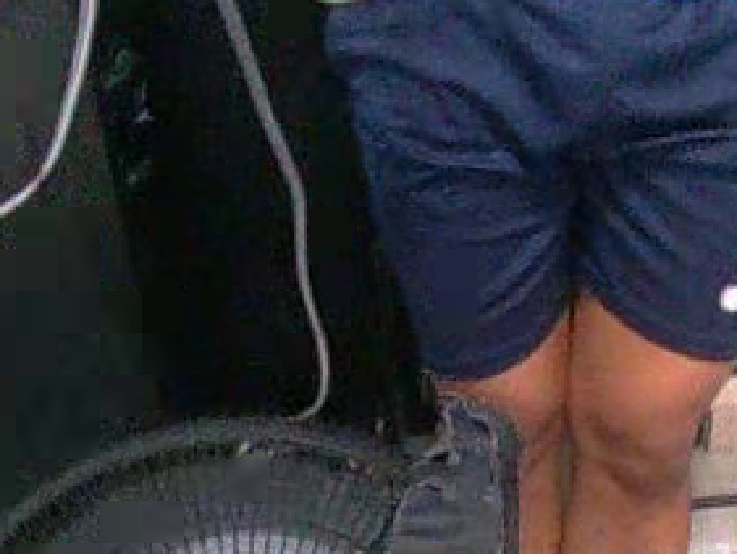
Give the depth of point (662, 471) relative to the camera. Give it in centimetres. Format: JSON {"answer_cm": 80.7}
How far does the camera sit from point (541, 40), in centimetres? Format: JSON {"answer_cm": 65.8}
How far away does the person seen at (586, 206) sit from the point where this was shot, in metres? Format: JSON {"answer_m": 0.742}
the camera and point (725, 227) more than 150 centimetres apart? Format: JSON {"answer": false}
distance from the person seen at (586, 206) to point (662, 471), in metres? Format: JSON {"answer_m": 0.222}
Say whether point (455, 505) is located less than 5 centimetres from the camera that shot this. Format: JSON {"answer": false}
